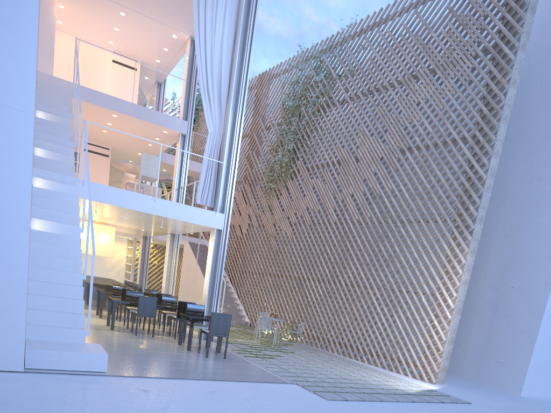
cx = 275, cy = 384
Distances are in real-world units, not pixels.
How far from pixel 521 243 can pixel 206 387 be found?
406 centimetres

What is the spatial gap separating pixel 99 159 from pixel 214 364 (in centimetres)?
569

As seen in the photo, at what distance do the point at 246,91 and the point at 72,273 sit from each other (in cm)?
279

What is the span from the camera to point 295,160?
6557 mm

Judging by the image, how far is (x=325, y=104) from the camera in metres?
6.04

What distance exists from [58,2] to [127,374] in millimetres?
5681

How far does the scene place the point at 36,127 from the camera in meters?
4.58

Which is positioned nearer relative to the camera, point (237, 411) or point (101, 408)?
point (101, 408)

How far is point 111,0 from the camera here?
5322mm

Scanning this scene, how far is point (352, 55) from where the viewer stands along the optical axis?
5.62 metres

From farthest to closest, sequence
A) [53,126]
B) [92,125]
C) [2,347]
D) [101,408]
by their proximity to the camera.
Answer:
[92,125], [53,126], [2,347], [101,408]

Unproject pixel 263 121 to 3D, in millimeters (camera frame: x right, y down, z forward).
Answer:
(-203, -4397, 7408)

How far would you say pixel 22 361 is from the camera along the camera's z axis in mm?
2578

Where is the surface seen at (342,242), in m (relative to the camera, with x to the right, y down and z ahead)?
(0.87, -1.84, 5.75)

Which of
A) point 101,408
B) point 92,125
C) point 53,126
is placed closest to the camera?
point 101,408

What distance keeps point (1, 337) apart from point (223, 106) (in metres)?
3.51

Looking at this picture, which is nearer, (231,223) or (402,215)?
(402,215)

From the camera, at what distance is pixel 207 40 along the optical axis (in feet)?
14.3

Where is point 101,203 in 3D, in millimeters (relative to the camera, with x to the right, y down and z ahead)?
(-1672, -1744, 4265)

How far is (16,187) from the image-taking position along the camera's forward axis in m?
2.35

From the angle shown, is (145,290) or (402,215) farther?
(145,290)

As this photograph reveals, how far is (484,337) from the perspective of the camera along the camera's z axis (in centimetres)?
526

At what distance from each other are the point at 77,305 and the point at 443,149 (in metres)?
3.89
